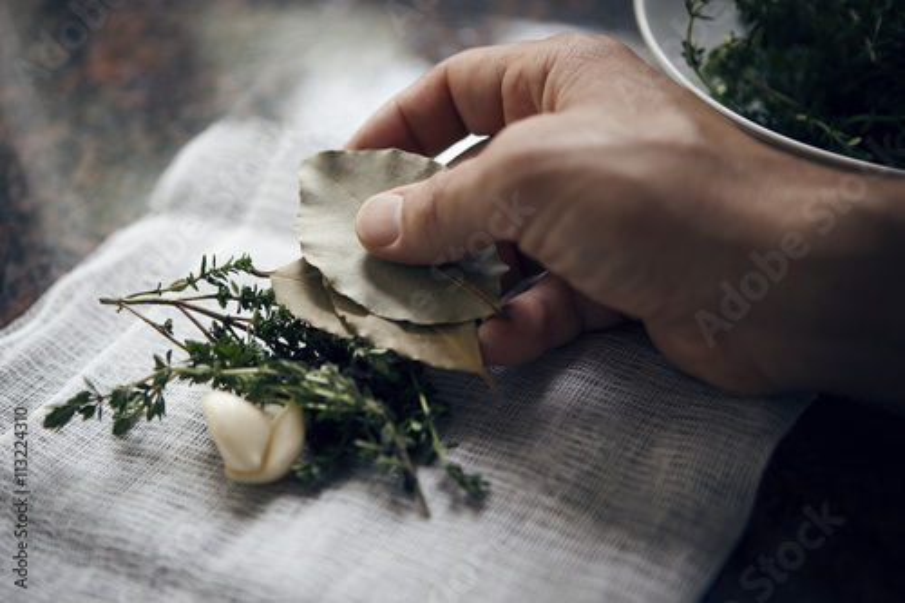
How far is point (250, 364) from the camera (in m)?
0.264
